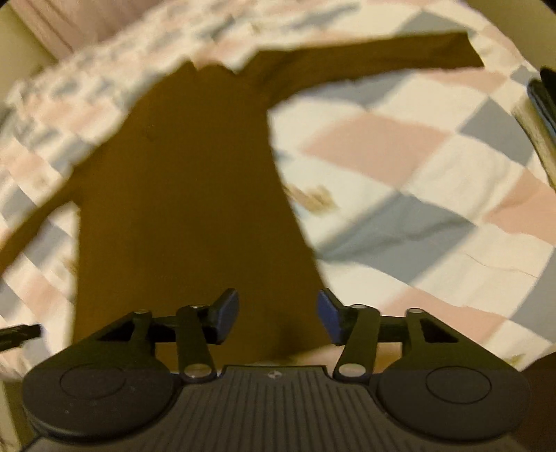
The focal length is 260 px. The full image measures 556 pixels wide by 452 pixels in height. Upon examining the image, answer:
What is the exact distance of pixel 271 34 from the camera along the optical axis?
18.12 inches

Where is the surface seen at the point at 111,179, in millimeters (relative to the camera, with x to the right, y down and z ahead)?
(-319, -114, 417)

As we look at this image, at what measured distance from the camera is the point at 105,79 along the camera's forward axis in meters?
0.612

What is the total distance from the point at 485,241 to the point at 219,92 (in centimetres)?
48.0

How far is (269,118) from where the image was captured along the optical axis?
36.8cm

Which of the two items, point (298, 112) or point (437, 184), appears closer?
point (437, 184)

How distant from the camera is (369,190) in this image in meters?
0.304

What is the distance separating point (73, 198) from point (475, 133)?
2.541 feet

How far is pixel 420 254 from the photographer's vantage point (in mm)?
273

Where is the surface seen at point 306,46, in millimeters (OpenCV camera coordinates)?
(55, -376, 405)

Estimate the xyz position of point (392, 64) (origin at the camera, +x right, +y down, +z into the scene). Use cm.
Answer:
(20.1, -30.9, 35.2)

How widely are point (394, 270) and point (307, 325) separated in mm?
116

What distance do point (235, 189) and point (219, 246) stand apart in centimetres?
7.8

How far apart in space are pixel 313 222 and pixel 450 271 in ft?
0.581

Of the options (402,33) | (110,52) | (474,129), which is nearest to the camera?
(474,129)

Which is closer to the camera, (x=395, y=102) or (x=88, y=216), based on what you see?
(x=395, y=102)

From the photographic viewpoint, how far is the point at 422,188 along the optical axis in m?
0.293

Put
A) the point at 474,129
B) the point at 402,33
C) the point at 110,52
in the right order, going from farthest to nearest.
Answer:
the point at 110,52
the point at 402,33
the point at 474,129

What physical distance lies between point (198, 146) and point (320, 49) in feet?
0.971

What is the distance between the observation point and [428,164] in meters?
0.298

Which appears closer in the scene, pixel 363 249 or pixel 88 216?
pixel 363 249

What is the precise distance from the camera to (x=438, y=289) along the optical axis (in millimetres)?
255

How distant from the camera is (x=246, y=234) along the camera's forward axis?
12.26 inches
